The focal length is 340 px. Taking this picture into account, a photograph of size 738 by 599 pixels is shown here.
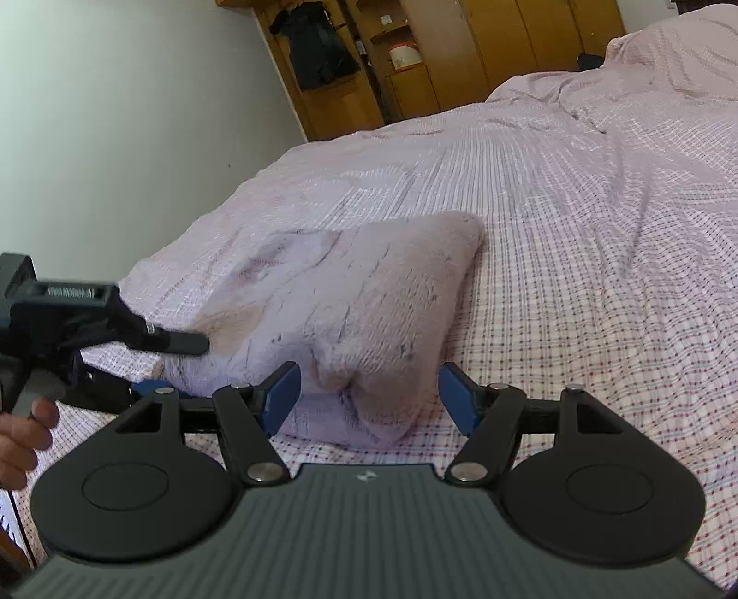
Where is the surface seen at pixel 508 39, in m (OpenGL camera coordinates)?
(1.111, 1.972, -1.931)

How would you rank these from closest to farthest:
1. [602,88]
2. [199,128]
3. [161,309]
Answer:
[161,309] → [602,88] → [199,128]

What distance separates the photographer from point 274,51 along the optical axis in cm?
322.9

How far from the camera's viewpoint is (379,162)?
2.583 ft

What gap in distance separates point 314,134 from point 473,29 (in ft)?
7.28

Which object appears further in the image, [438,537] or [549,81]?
[549,81]

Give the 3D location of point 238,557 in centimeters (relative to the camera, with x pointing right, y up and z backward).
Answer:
(-1.9, -4.0, -3.7)

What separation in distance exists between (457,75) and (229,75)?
83.75 inches

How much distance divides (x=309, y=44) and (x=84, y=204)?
2826mm

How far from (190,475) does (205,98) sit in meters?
3.23

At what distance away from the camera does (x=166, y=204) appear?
2.09 metres

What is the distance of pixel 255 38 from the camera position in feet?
9.78

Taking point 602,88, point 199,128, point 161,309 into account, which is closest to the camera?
point 161,309

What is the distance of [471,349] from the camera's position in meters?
0.23

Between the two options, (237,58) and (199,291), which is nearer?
(199,291)

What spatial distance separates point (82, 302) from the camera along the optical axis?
16.5cm

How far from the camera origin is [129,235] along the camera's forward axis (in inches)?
71.19

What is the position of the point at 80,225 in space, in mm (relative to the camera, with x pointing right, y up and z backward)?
(-1698, 410, -1487)

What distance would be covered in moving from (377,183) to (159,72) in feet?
8.65

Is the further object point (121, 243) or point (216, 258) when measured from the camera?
point (121, 243)

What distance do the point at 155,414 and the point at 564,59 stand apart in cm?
308.5

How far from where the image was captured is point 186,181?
2.25 meters

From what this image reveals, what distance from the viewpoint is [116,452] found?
0.167 feet
